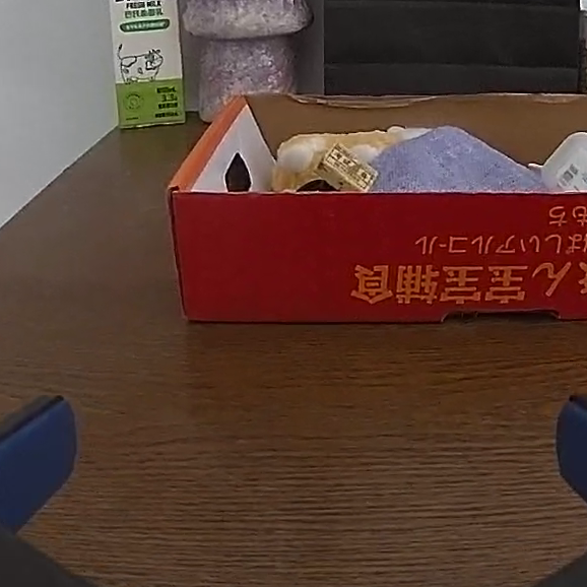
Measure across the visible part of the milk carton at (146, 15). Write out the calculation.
Actual size ≈ 6.8 cm
Edge pixels: (112, 18), (177, 14)
Size in pixels = √((177 − 112)² + (18 − 14)²) = 65 px
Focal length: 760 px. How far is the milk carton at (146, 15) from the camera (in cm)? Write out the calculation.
Distance from the camera = focal length × actual size ÷ size in pixels = 760 × 6.8 ÷ 65 = 79.5 cm
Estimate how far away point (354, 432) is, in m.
0.299
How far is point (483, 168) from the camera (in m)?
0.464
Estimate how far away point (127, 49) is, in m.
0.762
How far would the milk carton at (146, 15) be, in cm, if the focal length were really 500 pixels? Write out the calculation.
Distance from the camera = focal length × actual size ÷ size in pixels = 500 × 6.8 ÷ 65 = 52.3 cm
